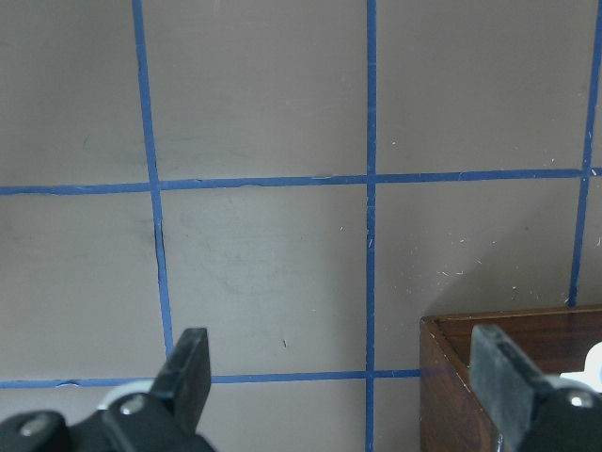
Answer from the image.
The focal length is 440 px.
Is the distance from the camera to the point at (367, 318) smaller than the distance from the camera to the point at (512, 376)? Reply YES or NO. NO.
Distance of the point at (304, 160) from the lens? Roughly 0.481 m.
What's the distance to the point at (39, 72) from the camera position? Roughly 0.459 m.
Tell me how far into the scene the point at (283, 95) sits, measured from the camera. Roughly 0.468 m.
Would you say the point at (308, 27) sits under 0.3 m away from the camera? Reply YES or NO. NO.
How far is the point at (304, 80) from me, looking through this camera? Roughly 0.465 m.
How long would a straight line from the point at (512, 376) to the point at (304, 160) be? Roughly 0.389 m.
